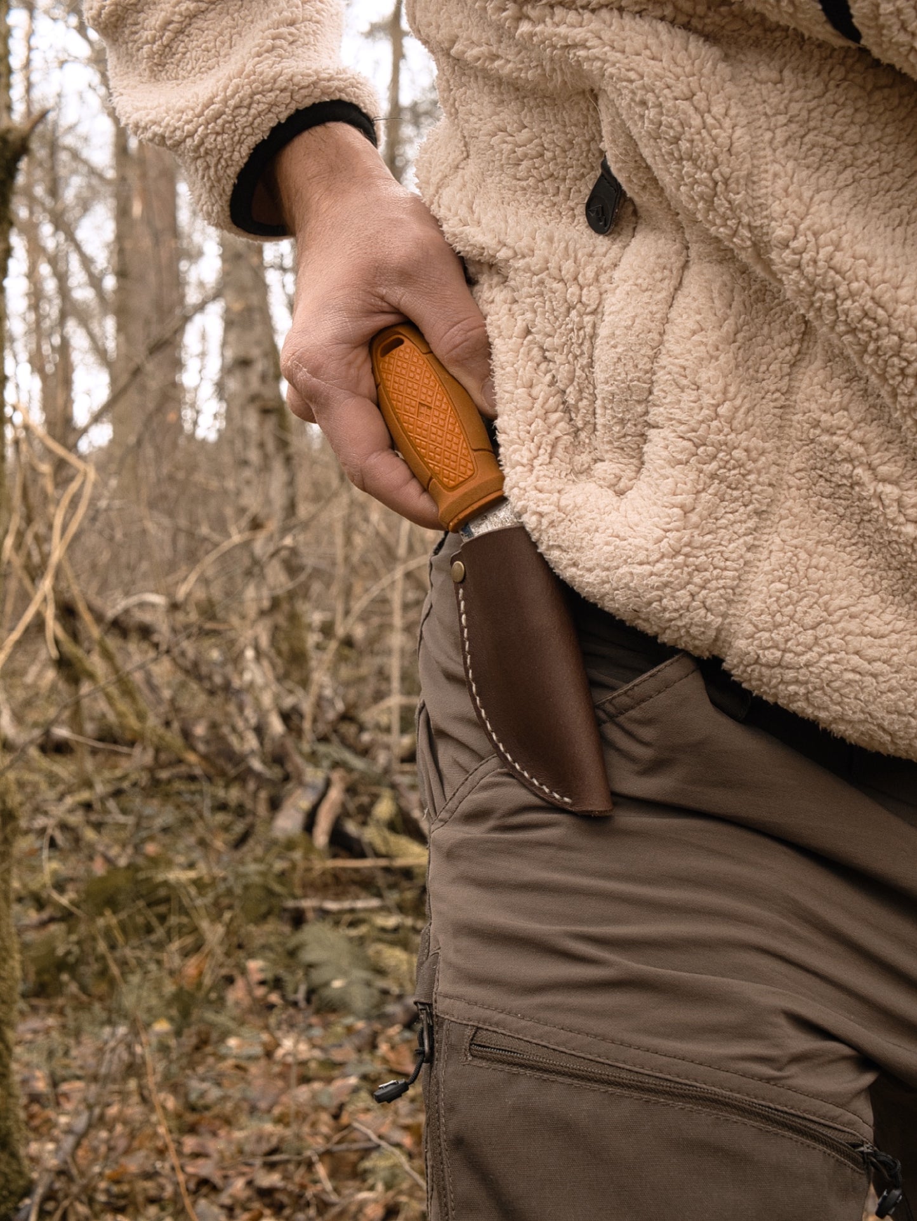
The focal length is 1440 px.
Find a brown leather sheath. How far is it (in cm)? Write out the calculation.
Location: (528, 670)
Edges: (483, 534), (577, 812)
Size in pixels = √((577 - 483)² + (812 - 534)²) = 293 px
Real size ≈ 11.1 cm
Depth = focal length · real size / size in pixels = 1440 · 11.1 / 293 = 54.6 cm
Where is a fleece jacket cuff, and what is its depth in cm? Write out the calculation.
Location: (273, 149)
Edges: (230, 218), (342, 101)
Size in pixels = √((342 - 230)² + (218 - 101)²) = 162 px
Real size ≈ 7.0 cm
Depth = focal length · real size / size in pixels = 1440 · 7.0 / 162 = 62.2 cm
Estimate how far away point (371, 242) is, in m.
0.586
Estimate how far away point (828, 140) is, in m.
0.479
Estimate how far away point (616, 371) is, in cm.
51.9
